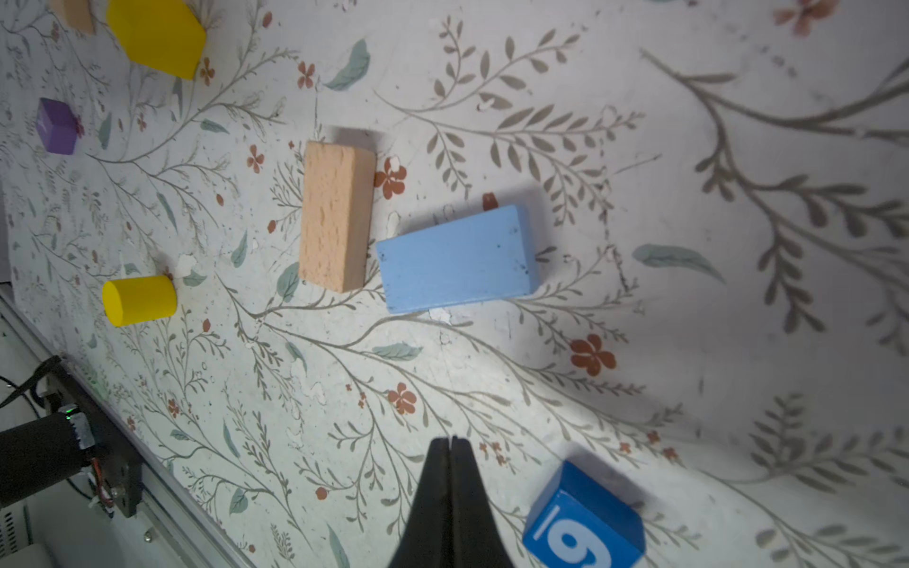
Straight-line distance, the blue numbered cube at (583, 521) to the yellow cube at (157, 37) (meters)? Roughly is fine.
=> approximately 0.29 m
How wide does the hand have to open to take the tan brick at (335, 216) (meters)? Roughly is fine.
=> approximately 0.03 m
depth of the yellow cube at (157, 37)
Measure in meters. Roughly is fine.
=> approximately 0.17 m
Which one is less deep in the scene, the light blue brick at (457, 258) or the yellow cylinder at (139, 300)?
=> the light blue brick
